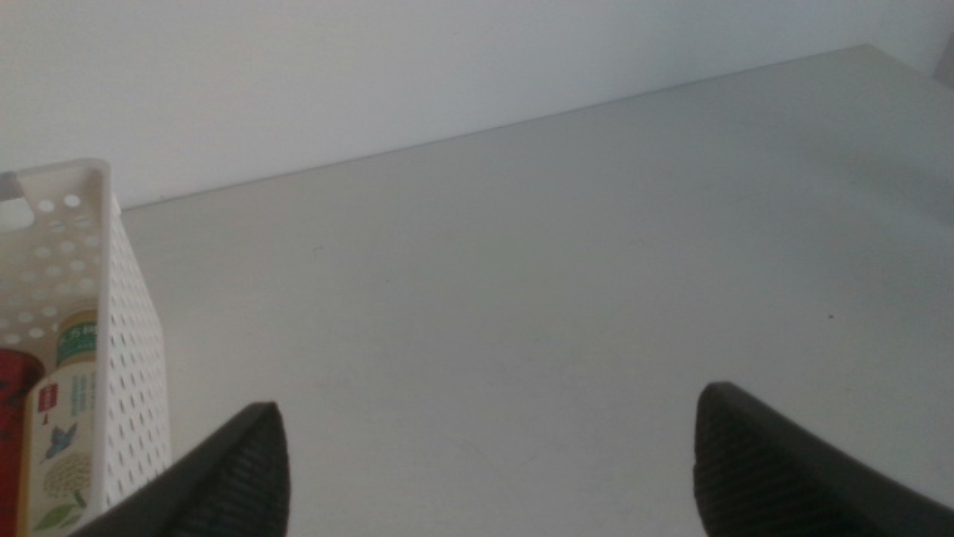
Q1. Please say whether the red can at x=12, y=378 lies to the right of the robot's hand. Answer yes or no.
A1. no

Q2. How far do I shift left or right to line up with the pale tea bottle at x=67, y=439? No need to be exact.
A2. left by 9 inches

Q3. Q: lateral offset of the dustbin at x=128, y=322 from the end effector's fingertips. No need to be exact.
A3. left by 8 inches

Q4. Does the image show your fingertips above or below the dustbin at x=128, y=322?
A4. below

